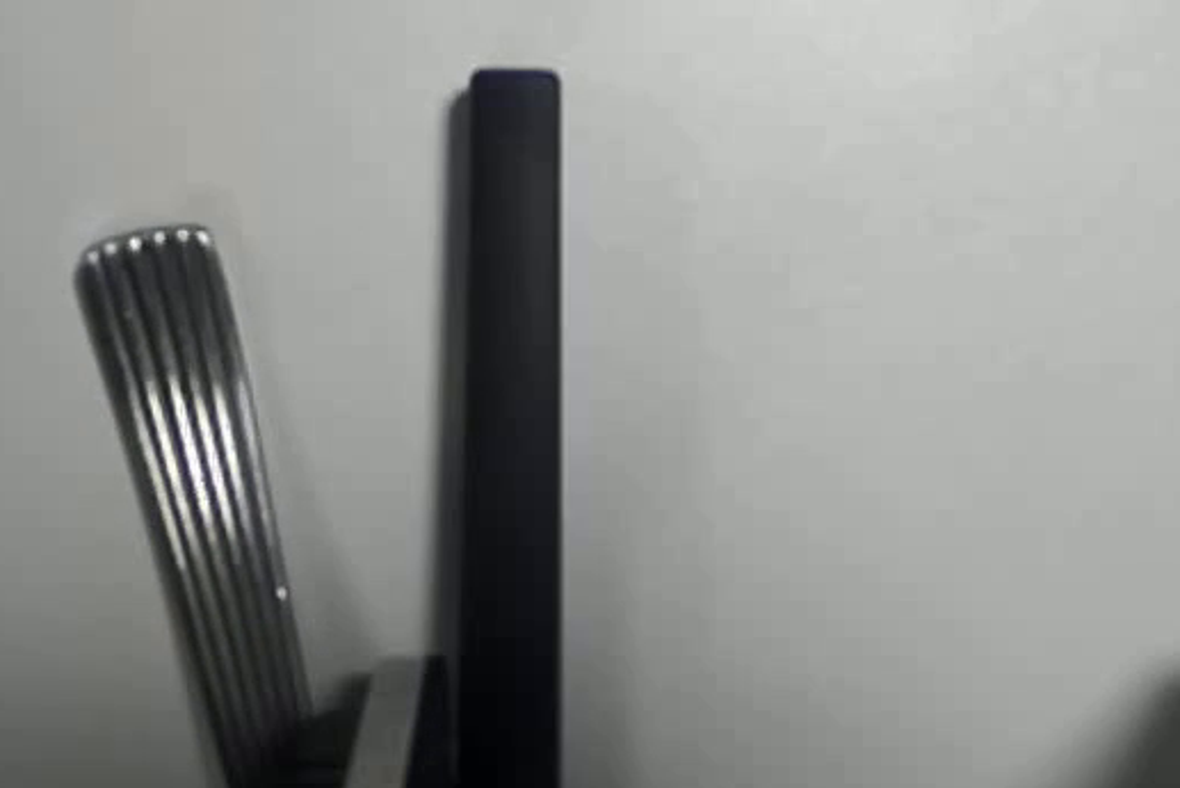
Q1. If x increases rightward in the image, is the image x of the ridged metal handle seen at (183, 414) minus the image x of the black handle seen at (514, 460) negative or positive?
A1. negative

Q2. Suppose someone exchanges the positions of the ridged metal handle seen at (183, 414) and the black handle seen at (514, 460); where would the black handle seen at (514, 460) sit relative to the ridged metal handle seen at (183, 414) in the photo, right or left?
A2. left

